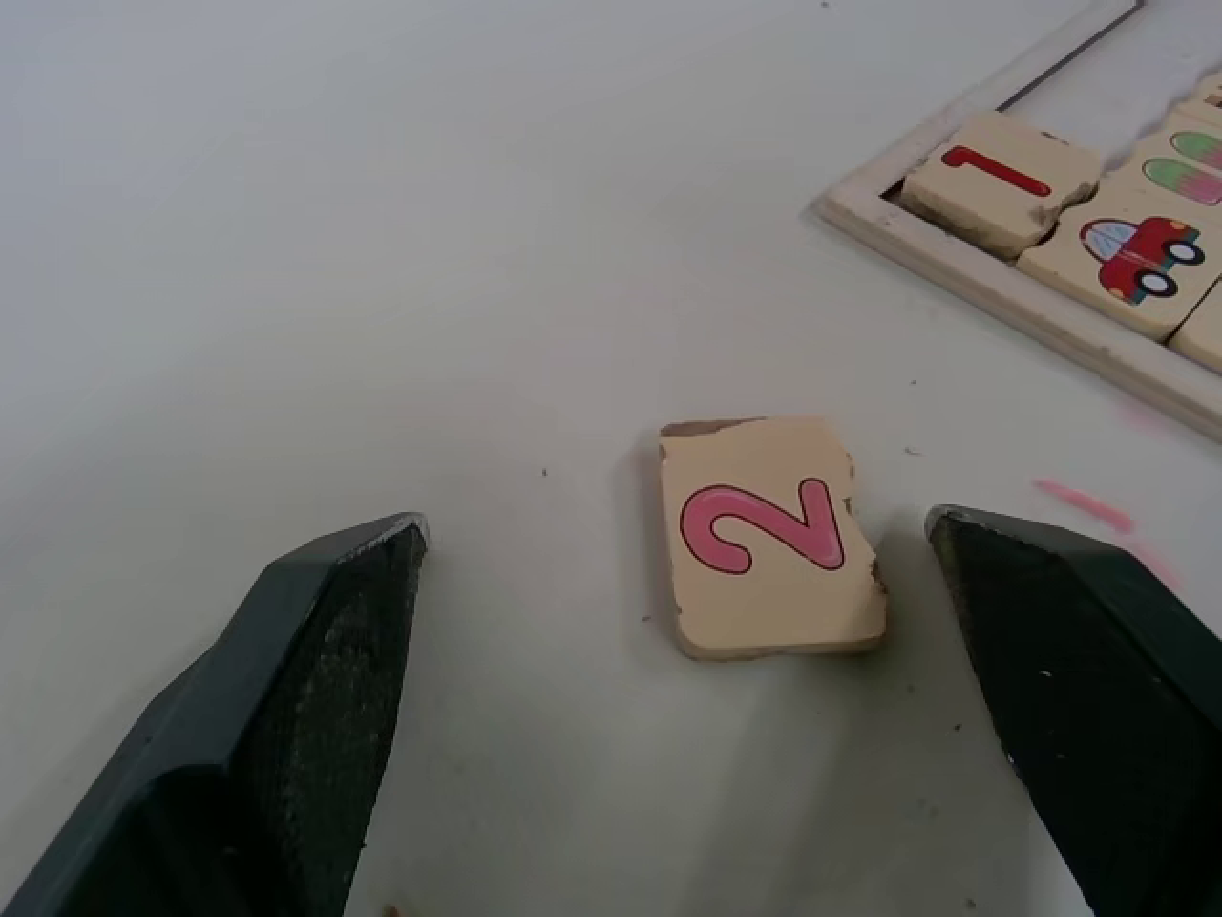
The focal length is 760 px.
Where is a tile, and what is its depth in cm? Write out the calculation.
Position in the image: (774, 574)
Endpoints: (668, 544), (859, 530)
Size in the image = √((859 - 668)² + (544 - 530)²) = 192 px
Physical size ≈ 2.6 cm
Distance from the camera = focal length × physical size / size in the image = 760 × 2.6 / 192 = 10.3 cm
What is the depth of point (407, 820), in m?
0.083
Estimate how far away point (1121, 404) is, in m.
0.121
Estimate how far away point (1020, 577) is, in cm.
8.0
